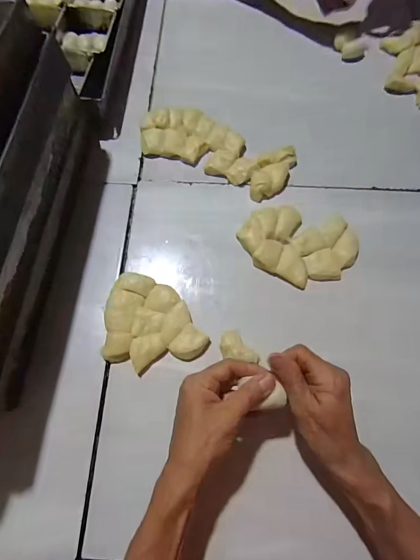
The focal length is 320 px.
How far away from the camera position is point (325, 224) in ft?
1.598

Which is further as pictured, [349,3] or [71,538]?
[349,3]

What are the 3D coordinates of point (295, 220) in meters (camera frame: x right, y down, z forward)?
(0.127, -0.089, 0.481)

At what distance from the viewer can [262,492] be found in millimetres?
385

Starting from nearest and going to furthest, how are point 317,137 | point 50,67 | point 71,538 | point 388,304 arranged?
point 71,538 < point 50,67 < point 388,304 < point 317,137

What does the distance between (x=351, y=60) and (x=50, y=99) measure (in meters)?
0.535

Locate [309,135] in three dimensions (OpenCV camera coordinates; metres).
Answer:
(0.223, -0.321, 0.723)

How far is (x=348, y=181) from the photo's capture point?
0.682 meters

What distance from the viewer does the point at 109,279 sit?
0.467 m

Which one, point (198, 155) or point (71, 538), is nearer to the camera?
point (71, 538)

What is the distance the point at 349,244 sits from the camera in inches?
18.45

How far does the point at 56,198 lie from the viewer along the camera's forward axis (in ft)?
1.464

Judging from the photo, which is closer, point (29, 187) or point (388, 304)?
point (29, 187)

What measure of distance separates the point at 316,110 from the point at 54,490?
0.805m

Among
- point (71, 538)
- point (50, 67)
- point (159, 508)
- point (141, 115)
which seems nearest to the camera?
point (159, 508)

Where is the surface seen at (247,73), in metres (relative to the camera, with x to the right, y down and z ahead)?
(0.085, -0.468, 0.735)

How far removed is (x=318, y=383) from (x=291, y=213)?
0.863 feet

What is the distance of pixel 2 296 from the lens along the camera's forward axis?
35.0cm

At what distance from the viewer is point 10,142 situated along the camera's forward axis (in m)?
0.333

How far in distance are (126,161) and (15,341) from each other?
321mm

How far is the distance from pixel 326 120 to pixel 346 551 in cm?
73.1

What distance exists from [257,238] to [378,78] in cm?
42.1

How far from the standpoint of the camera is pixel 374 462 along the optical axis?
12.58 inches
